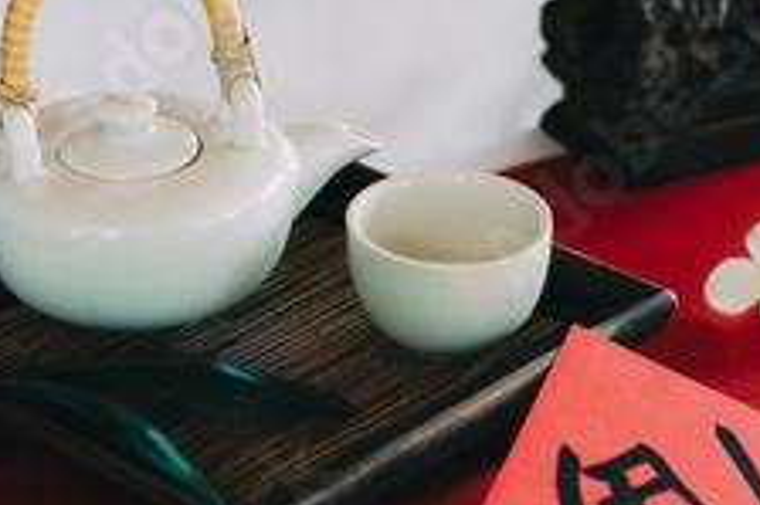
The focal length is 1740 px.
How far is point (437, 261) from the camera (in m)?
0.85
